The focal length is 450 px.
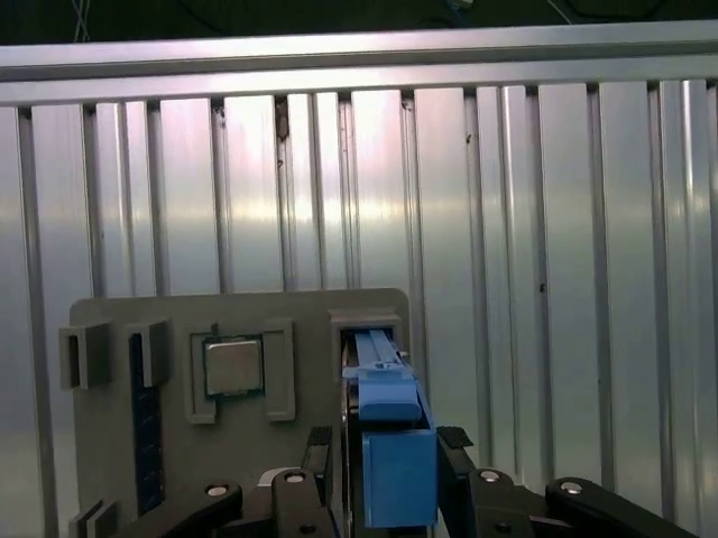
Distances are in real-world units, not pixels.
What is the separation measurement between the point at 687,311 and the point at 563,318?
8.3cm

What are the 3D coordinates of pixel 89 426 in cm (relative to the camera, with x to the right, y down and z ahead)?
(-16.5, 9.4, 27.2)

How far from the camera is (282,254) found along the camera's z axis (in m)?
0.281

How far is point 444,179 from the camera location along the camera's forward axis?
28.3 cm

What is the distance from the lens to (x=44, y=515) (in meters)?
0.278

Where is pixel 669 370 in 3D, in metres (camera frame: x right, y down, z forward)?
(0.205, 0.063, 0.288)

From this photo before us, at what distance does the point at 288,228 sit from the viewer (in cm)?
28.1

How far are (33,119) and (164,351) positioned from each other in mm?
168

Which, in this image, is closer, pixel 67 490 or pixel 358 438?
pixel 358 438

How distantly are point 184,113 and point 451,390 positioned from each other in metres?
0.244

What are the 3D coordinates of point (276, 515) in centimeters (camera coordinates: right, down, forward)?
(-1.7, 5.3, 9.6)

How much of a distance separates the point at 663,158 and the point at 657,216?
1.49 inches

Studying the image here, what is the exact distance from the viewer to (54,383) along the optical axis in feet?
0.911

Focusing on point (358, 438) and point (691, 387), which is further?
point (691, 387)

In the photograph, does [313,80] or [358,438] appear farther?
[313,80]

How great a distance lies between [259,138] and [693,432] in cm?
34.0

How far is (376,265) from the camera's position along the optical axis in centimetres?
28.2

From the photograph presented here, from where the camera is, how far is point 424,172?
0.282 metres

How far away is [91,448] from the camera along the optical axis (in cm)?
27.2

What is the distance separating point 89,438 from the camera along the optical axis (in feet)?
0.891

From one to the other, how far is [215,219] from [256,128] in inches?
2.46
